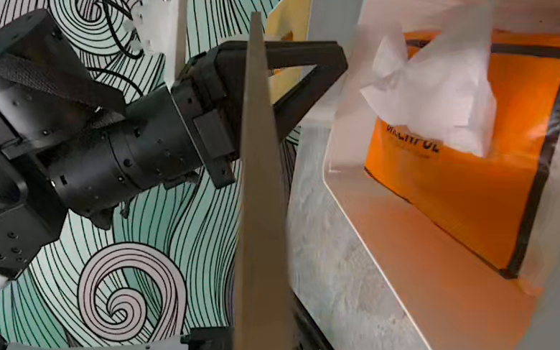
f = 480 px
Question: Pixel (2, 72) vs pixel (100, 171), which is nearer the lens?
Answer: Pixel (2, 72).

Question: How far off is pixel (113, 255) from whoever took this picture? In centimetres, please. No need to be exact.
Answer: Approximately 79 centimetres.

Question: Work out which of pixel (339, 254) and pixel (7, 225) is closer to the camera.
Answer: Pixel (7, 225).

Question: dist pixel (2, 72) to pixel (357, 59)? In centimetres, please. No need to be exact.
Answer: Approximately 22 centimetres.

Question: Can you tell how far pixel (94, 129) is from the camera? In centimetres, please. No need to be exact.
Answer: Approximately 33 centimetres.

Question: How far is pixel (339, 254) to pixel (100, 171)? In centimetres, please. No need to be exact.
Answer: Approximately 29 centimetres.

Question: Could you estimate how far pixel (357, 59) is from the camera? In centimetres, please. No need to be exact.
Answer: Approximately 32 centimetres.

